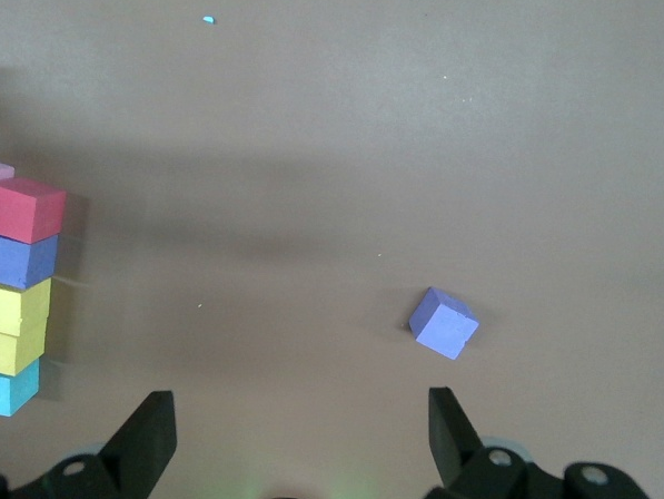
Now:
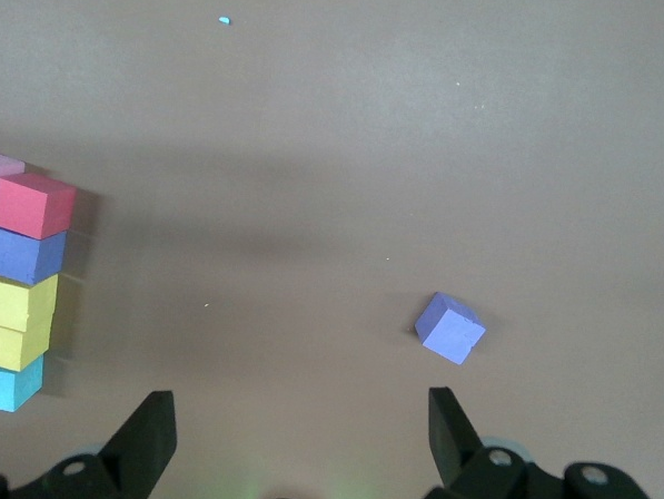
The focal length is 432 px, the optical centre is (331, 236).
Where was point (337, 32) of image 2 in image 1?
[322, 29]
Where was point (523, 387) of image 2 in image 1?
[519, 380]
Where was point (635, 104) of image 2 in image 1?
[624, 93]
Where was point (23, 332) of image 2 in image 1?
[17, 336]
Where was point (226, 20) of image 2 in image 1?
[210, 19]
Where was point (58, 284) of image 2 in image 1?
[51, 288]
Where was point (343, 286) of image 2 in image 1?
[335, 284]
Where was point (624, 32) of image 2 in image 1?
[611, 21]
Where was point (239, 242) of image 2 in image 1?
[230, 241]
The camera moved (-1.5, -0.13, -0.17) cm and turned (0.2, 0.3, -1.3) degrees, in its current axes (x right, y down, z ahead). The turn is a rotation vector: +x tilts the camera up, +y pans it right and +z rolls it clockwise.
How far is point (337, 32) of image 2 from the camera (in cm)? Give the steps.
Same point in image 1: (322, 29)
Lens distortion: small
Without the rotation = (322, 29) rotated by (-0.2, -0.3, 1.3) degrees = (324, 31)
Shift in x = 324 - 337 = -13 px
Pixels from centre = 324 - 331 = -7 px
Depth = (focal length * move right - pixels from centre * move ahead) / shift = (432 * (-1.5) - (-7) * (-0.17)) / (-13) = (-648 - 1.19) / (-13) = -649.19 / (-13) = 49.9 cm
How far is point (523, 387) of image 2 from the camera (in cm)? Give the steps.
Same point in image 1: (519, 380)
Lens distortion: small
Without the rotation = (519, 380) rotated by (-0.2, -0.3, 1.3) degrees = (513, 386)
Shift in x = 513 - 523 = -10 px
Pixels from centre = 513 - 331 = 182 px
Depth = (focal length * move right - pixels from centre * move ahead) / shift = (432 * (-1.5) - 182 * (-0.17)) / (-10) = (-648 - (-30.94)) / (-10) = -617.06 / (-10) = 61.7 cm
